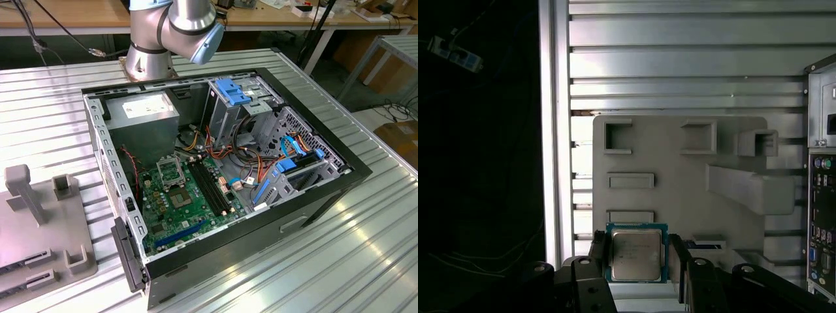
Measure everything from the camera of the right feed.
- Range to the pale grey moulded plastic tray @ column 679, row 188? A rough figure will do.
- Its depth is about 32 centimetres.
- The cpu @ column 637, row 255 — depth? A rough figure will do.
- I'd estimate 15 centimetres.
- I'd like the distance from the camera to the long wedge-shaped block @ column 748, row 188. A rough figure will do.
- That's 20 centimetres.
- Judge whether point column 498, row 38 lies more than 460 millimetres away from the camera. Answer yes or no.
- Yes
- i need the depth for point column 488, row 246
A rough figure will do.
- That's 119 centimetres.
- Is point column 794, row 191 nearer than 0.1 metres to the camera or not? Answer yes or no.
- No
